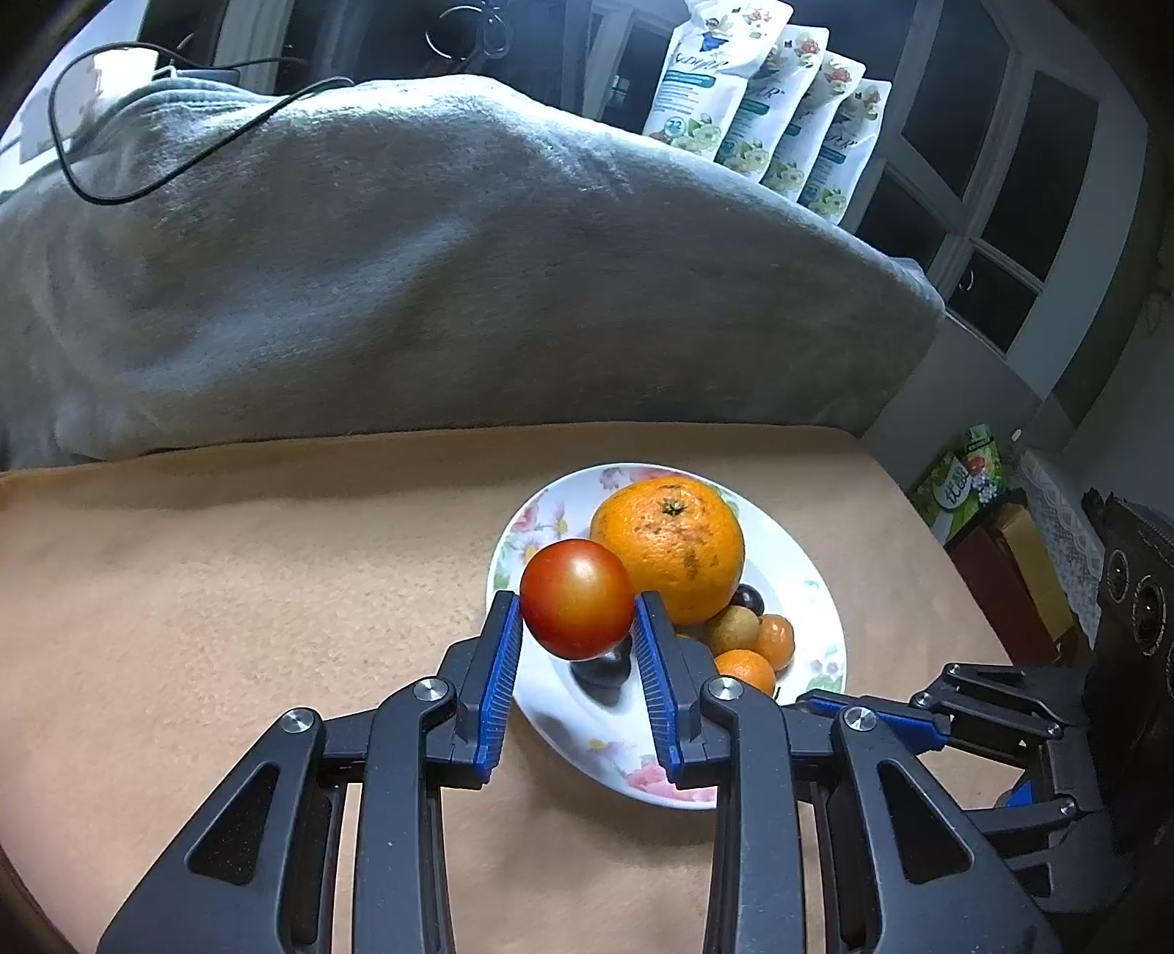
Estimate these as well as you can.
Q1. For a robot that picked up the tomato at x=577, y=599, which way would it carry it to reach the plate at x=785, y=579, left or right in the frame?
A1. right

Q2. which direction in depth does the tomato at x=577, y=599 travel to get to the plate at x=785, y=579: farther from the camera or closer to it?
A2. farther

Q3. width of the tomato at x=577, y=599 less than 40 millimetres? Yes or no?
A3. yes

